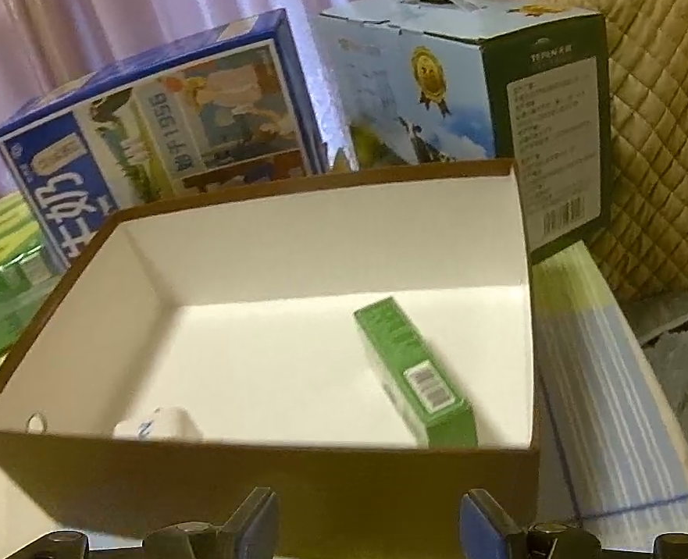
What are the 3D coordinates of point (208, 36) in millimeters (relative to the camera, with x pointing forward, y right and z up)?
(476, -119, 217)

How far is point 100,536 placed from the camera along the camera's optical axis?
1.199ft

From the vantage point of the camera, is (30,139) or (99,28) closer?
(30,139)

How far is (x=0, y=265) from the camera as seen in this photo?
54.1 centimetres

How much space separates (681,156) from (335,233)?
42.3cm

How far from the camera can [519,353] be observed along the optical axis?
16.30 inches

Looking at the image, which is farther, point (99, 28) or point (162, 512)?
point (99, 28)

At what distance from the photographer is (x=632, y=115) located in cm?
55.6

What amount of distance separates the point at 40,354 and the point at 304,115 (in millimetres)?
284

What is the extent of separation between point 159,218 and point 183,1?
1046 millimetres

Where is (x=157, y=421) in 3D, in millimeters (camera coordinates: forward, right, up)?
(371, -126, -92)

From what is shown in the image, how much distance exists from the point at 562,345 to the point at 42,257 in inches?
19.72

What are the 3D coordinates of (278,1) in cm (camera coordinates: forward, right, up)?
(127.7, -15.9, 66.5)

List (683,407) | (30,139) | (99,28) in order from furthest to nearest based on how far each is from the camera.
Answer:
(99,28) → (683,407) → (30,139)

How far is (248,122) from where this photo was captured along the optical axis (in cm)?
47.7

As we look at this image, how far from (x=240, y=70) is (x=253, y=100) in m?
0.028

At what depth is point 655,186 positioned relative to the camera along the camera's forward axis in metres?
0.602

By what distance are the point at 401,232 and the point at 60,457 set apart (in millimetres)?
297

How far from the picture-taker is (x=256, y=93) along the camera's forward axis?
0.462 metres

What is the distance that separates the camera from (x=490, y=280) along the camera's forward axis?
0.470 m

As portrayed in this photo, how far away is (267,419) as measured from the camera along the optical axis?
1.379ft

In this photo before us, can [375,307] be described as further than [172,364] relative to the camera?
No

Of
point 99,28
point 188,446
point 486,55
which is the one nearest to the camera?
point 188,446
